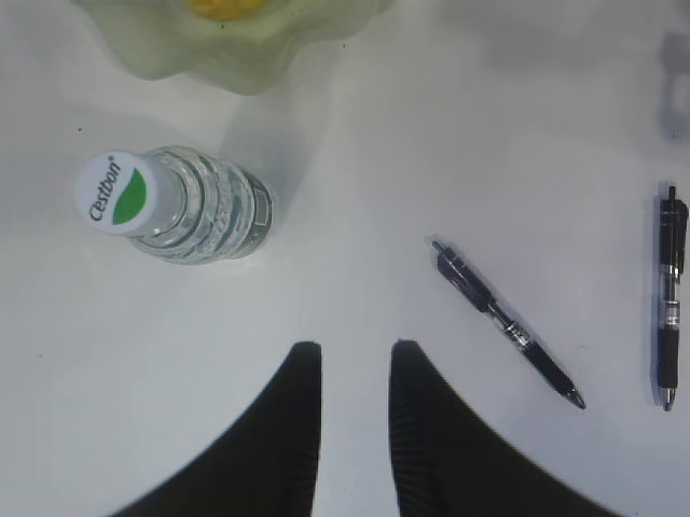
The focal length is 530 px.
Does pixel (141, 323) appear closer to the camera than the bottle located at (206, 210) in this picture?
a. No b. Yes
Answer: a
